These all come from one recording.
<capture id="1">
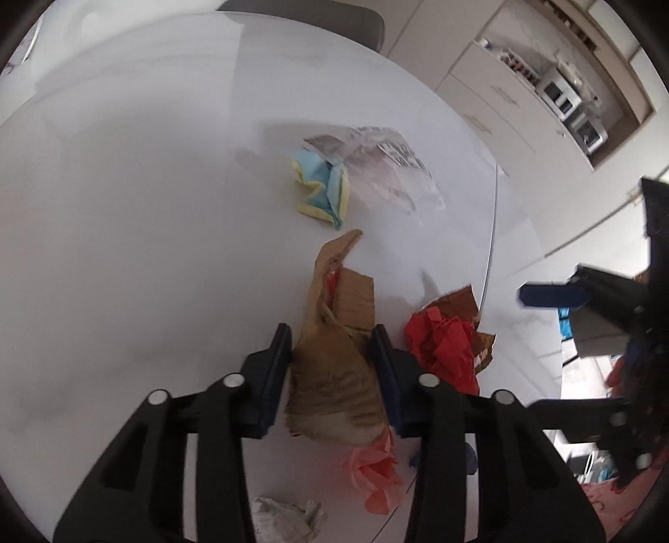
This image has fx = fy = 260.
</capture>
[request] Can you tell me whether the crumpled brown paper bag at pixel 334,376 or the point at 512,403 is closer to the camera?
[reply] point at 512,403
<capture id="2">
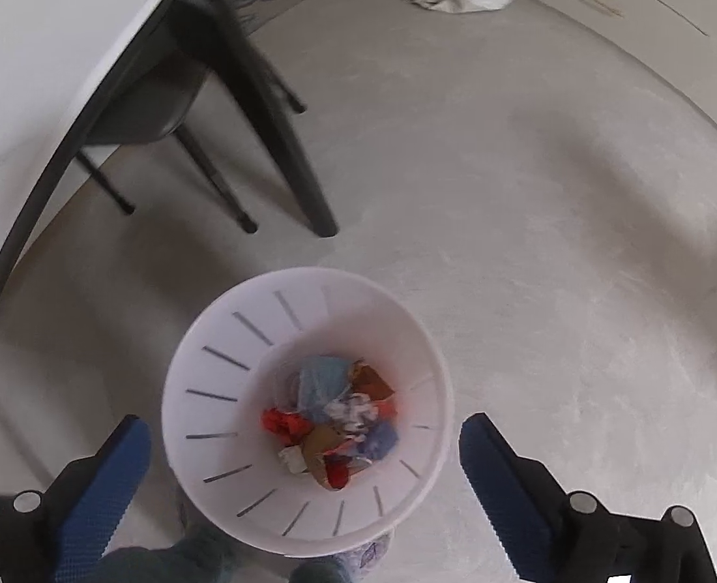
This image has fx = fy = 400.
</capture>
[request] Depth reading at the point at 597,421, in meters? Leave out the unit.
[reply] 0.734
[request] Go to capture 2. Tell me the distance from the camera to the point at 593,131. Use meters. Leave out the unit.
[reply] 0.986
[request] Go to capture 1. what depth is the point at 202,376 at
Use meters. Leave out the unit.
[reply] 0.124
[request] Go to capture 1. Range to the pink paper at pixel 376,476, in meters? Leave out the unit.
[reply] 0.102
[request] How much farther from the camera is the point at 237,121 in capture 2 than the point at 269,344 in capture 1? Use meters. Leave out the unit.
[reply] 0.965
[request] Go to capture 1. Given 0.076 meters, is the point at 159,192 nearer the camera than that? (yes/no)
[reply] No.
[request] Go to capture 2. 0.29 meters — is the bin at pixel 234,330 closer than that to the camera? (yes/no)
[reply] No.
